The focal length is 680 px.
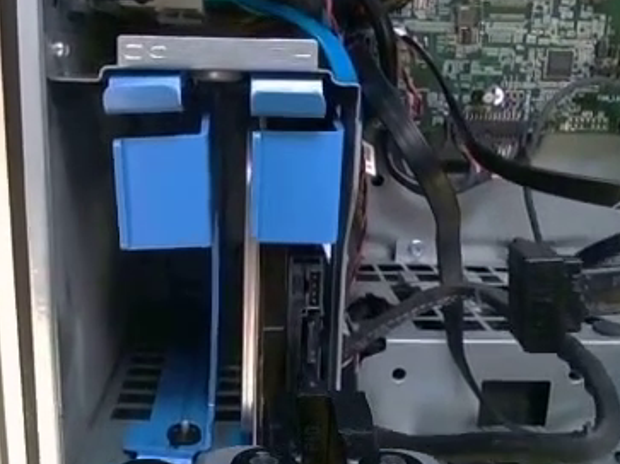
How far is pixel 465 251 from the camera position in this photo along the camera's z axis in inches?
12.61

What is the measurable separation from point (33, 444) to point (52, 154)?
69 mm

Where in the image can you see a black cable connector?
(547, 292)

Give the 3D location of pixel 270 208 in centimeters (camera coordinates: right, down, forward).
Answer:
(-0.9, -0.5, 15.5)

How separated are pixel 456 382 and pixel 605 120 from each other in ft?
0.466

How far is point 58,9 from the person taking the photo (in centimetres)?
13.8

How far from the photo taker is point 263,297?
16.7 cm

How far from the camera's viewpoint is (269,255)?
16.3 cm

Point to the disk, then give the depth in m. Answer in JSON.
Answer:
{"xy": [260, 336], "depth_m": 0.169}

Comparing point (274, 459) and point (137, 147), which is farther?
point (137, 147)

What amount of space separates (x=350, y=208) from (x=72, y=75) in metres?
0.071

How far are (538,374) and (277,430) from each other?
130 millimetres

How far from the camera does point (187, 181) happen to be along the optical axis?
0.500 ft

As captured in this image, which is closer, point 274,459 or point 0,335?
point 274,459

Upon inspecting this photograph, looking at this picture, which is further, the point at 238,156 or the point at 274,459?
the point at 238,156

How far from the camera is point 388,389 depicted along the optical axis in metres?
0.233

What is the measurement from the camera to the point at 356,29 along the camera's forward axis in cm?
21.0

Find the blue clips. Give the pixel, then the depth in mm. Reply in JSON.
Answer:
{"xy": [163, 174], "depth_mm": 151}

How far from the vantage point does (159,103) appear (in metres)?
0.144

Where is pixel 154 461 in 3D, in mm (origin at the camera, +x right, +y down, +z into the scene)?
(-26, 38, 111)
